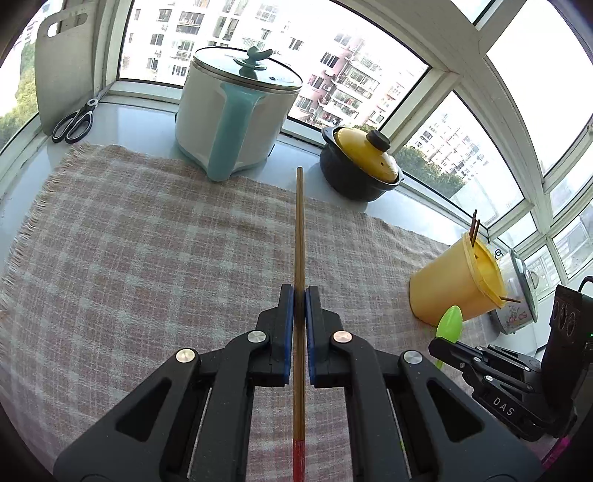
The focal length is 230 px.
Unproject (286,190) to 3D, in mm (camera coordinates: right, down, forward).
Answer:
(-18, -70, 359)

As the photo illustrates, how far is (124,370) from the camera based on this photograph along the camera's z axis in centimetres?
13.4

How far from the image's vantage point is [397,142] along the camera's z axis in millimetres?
465

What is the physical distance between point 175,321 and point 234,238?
4.84 inches

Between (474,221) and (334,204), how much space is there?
24.5 cm

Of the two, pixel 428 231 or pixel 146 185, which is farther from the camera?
pixel 428 231

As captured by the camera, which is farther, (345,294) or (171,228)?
(345,294)

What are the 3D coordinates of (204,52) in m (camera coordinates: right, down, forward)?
(-0.129, -0.252, 0.222)

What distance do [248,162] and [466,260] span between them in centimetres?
35.0

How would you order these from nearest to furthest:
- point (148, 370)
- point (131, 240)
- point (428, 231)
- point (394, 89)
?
point (148, 370), point (131, 240), point (394, 89), point (428, 231)

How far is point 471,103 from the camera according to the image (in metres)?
0.363

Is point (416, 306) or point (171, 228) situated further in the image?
point (416, 306)

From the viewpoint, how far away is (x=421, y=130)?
0.485 metres

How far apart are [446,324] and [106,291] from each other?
32.7 centimetres

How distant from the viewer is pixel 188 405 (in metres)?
0.048

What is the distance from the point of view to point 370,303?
309mm

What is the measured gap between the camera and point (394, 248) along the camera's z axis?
409 millimetres

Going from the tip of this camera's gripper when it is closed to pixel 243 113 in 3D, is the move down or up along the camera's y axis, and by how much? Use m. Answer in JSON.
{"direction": "up", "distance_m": 0.163}

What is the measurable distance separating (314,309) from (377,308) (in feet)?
0.823

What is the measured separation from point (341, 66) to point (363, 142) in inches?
6.95

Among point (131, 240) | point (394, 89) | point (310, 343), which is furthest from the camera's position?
point (394, 89)

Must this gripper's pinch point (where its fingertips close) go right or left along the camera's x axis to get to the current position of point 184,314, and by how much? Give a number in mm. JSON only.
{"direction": "left", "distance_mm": 111}

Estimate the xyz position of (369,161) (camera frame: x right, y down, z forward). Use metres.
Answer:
(0.124, -0.126, 0.369)

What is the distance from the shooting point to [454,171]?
1.955 feet

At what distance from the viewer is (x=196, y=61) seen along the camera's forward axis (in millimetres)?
201

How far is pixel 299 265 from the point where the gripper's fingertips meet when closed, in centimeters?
1.7

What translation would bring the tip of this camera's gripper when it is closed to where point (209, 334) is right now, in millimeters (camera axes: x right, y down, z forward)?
(-85, 63, 66)
